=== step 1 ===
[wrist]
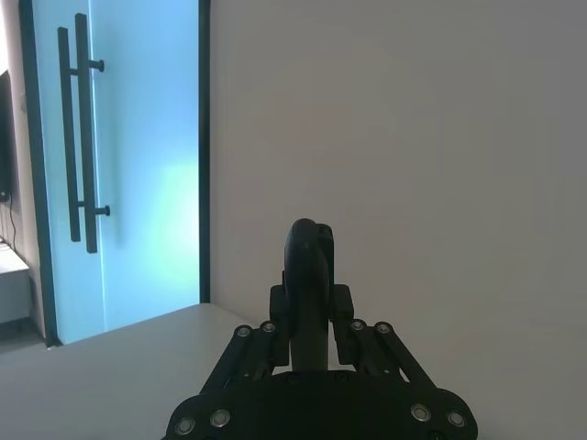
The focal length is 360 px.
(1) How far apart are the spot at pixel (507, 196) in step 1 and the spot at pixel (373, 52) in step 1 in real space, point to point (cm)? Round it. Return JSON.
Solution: {"answer_cm": 26}
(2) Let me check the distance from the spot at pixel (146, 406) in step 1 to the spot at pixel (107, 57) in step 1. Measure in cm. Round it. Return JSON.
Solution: {"answer_cm": 110}
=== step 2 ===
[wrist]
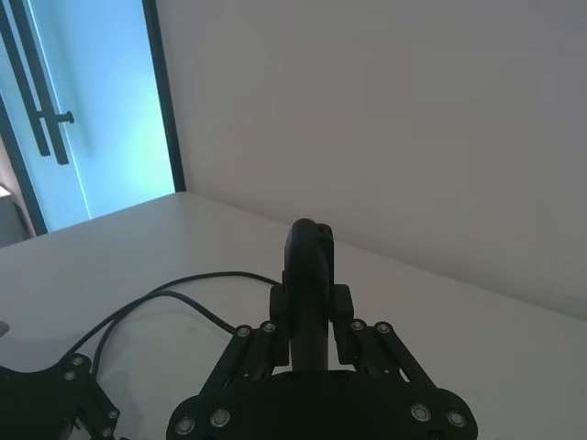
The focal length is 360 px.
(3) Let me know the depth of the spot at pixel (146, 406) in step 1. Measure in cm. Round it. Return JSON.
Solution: {"answer_cm": 47}
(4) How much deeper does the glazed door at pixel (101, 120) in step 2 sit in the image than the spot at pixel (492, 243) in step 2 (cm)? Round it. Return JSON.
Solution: {"answer_cm": 62}
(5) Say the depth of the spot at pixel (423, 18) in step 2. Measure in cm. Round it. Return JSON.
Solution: {"answer_cm": 38}
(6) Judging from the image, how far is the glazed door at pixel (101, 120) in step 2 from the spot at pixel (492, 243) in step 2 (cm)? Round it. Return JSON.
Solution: {"answer_cm": 106}
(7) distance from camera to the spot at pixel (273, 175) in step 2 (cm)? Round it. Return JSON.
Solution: {"answer_cm": 62}
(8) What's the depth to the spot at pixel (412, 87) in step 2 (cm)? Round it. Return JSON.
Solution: {"answer_cm": 41}
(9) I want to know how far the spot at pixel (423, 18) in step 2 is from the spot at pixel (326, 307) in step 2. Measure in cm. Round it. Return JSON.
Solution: {"answer_cm": 36}
